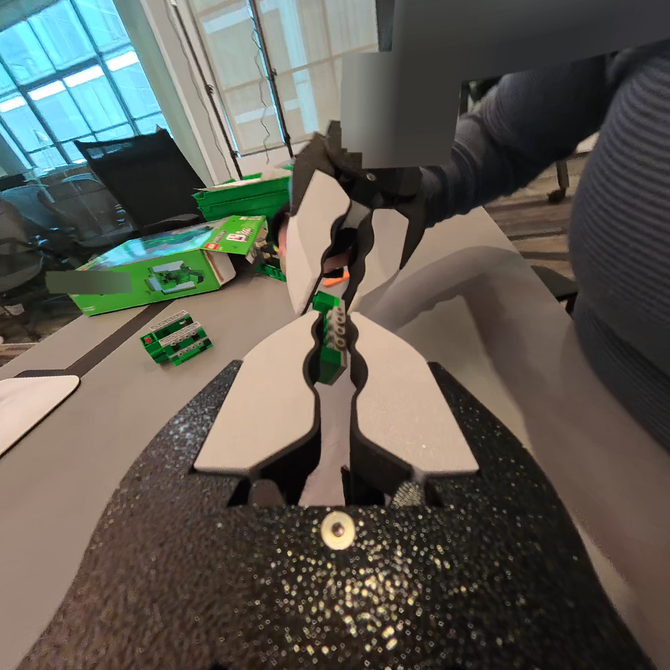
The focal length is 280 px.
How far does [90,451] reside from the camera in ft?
0.847

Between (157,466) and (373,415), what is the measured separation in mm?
53

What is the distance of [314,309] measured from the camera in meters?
0.153

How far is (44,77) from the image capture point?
364.2 centimetres

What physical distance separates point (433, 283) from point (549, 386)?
0.197 metres

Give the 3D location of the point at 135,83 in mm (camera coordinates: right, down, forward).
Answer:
(-2576, -3238, 3625)

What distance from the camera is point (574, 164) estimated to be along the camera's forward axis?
2.965 m

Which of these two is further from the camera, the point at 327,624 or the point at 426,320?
the point at 426,320

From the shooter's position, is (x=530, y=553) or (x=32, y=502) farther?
(x=32, y=502)

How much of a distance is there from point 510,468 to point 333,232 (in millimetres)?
141

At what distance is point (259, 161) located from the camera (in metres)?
3.968

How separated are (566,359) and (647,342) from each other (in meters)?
0.086

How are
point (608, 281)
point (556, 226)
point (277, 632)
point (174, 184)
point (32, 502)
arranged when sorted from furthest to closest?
point (556, 226)
point (174, 184)
point (32, 502)
point (608, 281)
point (277, 632)

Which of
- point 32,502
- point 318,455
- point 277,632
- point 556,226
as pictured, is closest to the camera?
point 277,632

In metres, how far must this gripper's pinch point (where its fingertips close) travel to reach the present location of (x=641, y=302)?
0.166

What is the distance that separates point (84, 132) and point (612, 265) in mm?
6027

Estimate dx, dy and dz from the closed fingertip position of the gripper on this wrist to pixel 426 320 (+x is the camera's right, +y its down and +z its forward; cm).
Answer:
(10.3, -0.8, 17.5)

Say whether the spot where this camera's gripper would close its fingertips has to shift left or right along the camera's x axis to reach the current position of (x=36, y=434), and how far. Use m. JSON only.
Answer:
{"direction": "left", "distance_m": 0.309}

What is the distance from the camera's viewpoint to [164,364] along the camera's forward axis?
13.77 inches

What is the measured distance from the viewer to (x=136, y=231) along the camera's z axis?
2998 mm

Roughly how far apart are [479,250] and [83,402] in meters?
0.561

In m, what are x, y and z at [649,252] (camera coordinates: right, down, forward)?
(0.157, -0.041, 0.140)

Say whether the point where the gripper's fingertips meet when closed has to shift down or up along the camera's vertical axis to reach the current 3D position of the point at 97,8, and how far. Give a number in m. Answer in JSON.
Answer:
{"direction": "up", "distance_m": 3.740}

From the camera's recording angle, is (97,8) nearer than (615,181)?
No

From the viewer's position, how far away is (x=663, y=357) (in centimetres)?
15.1

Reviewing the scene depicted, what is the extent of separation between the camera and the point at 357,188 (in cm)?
18.9

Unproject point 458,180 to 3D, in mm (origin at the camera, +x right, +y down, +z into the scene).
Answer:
(128, -160, 293)
